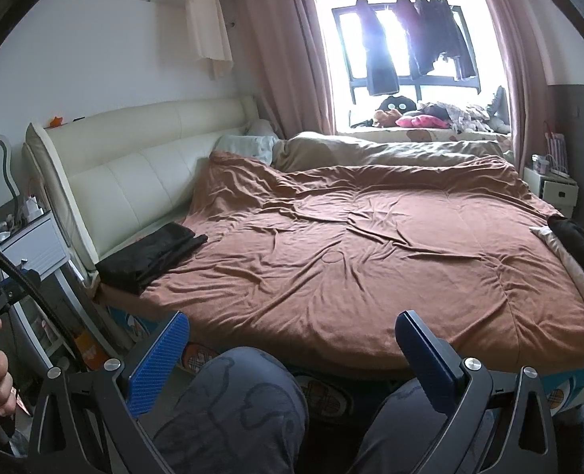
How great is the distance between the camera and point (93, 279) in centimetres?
72.9

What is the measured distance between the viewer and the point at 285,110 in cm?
160.7

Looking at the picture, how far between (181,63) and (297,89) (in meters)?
0.85

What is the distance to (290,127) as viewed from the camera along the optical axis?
1658 mm

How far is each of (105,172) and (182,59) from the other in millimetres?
983

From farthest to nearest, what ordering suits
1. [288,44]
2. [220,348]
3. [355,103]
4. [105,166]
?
1. [355,103]
2. [288,44]
3. [105,166]
4. [220,348]

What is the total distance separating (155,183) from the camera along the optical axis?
1.12 meters

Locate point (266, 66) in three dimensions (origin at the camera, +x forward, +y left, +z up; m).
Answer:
(1.463, 0.179, 1.233)

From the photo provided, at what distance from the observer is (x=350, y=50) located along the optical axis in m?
1.61

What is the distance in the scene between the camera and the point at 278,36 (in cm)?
132.2

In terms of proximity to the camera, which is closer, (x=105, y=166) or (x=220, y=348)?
(x=220, y=348)

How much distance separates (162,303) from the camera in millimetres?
539

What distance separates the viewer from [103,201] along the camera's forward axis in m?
0.83

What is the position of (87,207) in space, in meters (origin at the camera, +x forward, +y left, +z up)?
(0.753, 0.850, 0.126)

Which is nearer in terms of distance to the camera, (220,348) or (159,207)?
(220,348)

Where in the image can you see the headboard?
(136,172)

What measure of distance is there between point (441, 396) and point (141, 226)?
1.23 m

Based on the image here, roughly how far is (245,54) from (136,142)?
106.3 cm
